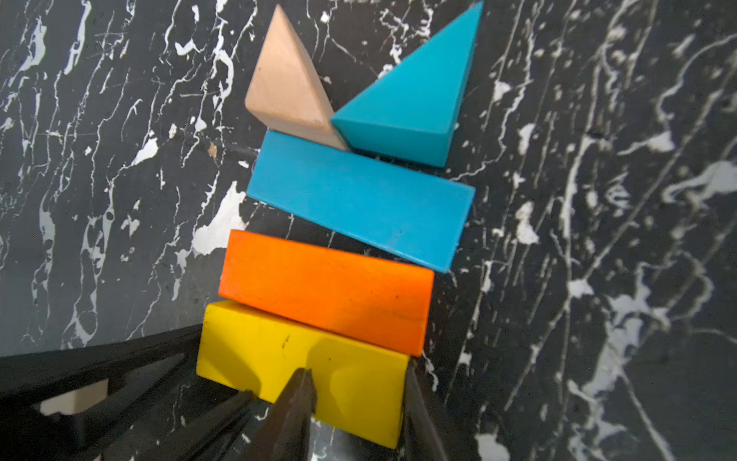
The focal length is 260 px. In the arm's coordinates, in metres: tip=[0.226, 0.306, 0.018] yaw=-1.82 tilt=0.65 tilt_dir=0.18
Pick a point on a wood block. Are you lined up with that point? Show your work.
Wood block: at (254, 346)
Where the gripper would land if it went straight down: (359, 381)
Offset right in the image ≈ -0.033 m
Offset up in the image ≈ 0.013 m
Image right, in the arm's axes = (cos(yaw), sin(yaw)) = (cos(-1.82), sin(-1.82)) = (-0.247, -0.969)
Image up, in the arm's axes = (-sin(yaw), cos(yaw)) = (0.969, -0.247)
Move = offset right * image right + offset up * image up = -0.033 * (-0.247, -0.969) + 0.013 * (0.969, -0.247) = (0.021, 0.029) m
Goal = tip + move = (0.226, 0.306) + (0.021, 0.029) = (0.247, 0.335) m
Length of the move = sqrt(0.021^2 + 0.029^2) = 0.036 m
Lined up (within 0.02 m)? 0.036 >= 0.02, so no
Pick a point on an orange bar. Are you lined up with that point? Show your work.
Orange bar: at (359, 296)
Where the gripper would land if it went straight down: (359, 381)
Offset right in the image ≈ 0.004 m
Offset up in the image ≈ 0.030 m
Image right, in the arm's axes = (cos(yaw), sin(yaw)) = (cos(-1.82), sin(-1.82)) = (-0.247, -0.969)
Image up, in the arm's axes = (-sin(yaw), cos(yaw)) = (0.969, -0.247)
Move = offset right * image right + offset up * image up = 0.004 * (-0.247, -0.969) + 0.030 * (0.969, -0.247) = (0.028, -0.011) m
Goal = tip + move = (0.226, 0.306) + (0.028, -0.011) = (0.254, 0.295) m
Length of the move = sqrt(0.028^2 + (-0.011)^2) = 0.030 m
Lined up (within 0.02 m)? 0.030 >= 0.02, so no
